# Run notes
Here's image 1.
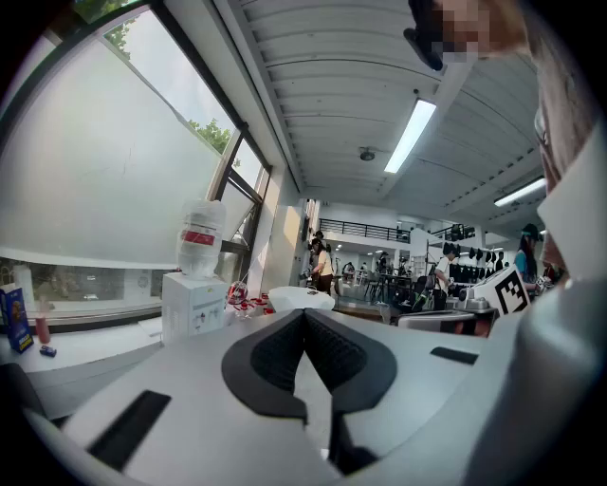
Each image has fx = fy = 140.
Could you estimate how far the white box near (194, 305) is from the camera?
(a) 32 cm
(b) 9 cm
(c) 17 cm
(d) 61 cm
d
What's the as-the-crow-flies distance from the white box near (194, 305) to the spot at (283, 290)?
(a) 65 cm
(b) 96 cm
b
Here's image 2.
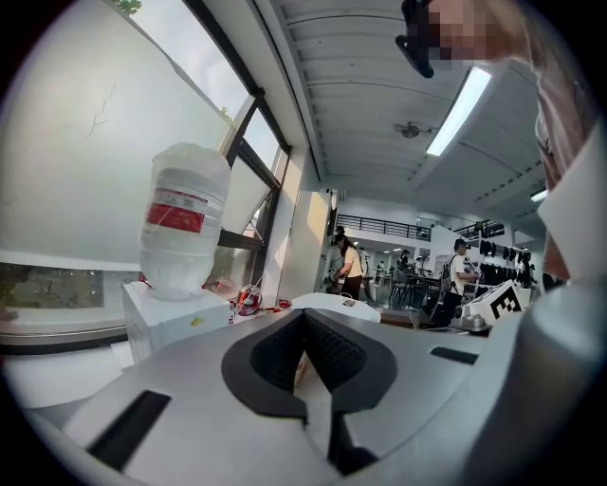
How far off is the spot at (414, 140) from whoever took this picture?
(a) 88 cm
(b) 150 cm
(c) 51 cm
b
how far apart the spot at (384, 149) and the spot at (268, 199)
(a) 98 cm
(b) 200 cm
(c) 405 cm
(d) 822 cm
b
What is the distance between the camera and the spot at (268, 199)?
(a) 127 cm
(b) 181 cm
b
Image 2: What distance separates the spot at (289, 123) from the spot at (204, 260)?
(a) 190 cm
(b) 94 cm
a
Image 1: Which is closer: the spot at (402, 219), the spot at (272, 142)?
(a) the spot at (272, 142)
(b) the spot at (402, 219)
a
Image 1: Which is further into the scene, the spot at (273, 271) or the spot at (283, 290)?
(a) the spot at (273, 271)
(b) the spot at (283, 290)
a
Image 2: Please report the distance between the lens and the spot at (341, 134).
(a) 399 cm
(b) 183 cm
b
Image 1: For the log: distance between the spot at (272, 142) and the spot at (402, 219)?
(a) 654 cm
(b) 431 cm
b
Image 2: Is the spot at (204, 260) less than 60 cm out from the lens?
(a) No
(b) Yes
b
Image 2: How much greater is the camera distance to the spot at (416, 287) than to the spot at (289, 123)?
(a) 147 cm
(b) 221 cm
a
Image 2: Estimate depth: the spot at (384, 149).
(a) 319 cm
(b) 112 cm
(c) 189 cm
c
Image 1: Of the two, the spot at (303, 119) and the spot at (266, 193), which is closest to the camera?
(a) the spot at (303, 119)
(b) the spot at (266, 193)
a
